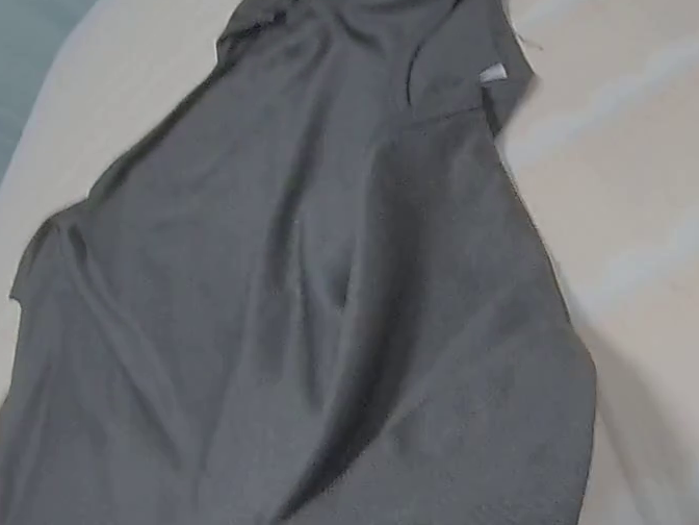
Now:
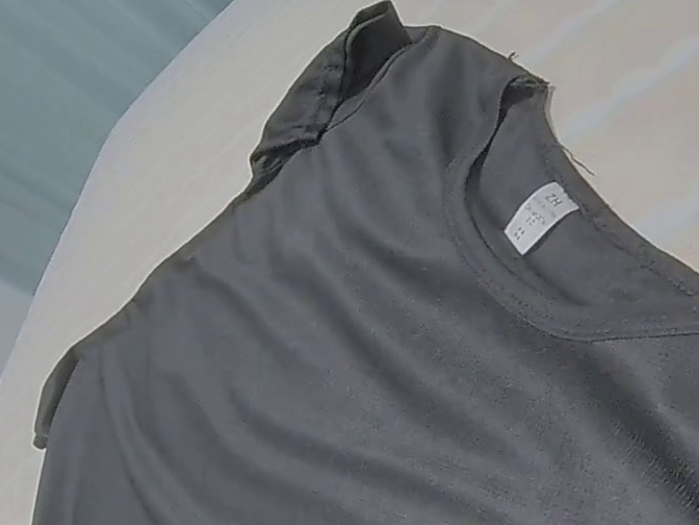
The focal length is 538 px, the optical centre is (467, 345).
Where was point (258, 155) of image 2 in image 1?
[224, 39]
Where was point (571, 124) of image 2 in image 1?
[530, 12]
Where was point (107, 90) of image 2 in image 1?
[54, 4]
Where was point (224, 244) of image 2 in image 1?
[188, 124]
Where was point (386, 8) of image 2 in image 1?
out of view
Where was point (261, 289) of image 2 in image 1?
[223, 172]
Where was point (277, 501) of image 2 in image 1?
[242, 363]
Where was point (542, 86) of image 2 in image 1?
out of view
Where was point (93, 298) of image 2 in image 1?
[46, 206]
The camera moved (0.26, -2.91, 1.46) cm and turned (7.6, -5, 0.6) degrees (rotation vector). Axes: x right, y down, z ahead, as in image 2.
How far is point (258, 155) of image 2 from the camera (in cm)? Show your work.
Same point in image 1: (224, 39)
Lens distortion: too large to triangulate
Depth by eye: about 38.6 cm
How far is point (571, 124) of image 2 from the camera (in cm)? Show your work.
Same point in image 1: (530, 12)
Lens distortion: too large to triangulate
Depth by eye: about 24.1 cm
